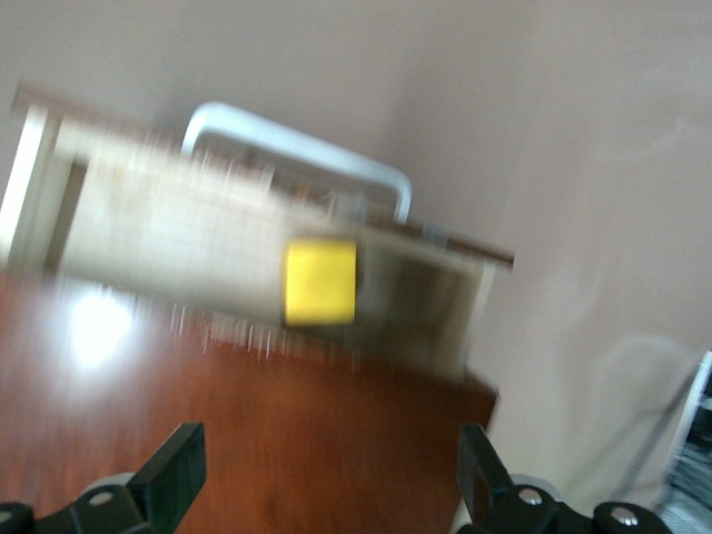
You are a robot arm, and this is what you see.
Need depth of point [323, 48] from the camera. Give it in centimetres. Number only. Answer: 44.8
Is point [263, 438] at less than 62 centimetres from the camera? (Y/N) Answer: Y
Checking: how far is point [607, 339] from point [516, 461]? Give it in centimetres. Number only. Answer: 20.5
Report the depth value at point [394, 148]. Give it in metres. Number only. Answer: 0.480
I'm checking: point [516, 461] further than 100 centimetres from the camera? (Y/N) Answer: N
